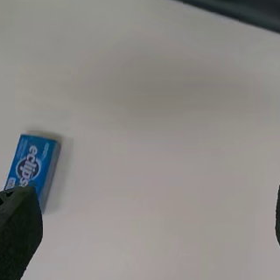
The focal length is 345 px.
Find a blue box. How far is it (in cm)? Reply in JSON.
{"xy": [31, 166], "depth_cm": 34.7}
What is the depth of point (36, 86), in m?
0.389
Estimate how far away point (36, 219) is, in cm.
11.1
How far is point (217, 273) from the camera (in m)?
0.354
